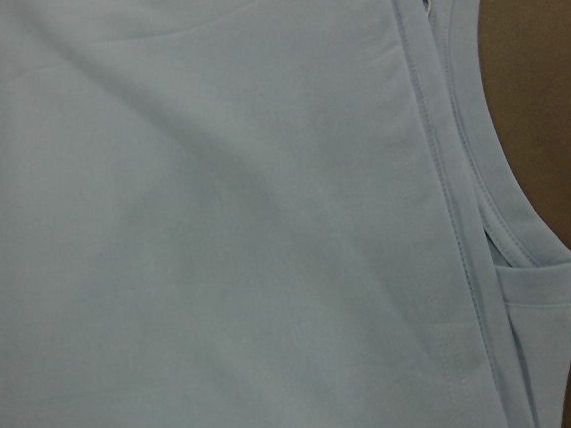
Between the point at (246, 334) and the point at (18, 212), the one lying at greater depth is the point at (18, 212).
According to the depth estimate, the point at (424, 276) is 23.2 centimetres from the camera.
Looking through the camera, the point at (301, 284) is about 25.2 centimetres away.
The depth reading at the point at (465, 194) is 23.2 centimetres.
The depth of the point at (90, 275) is 29.7 centimetres.
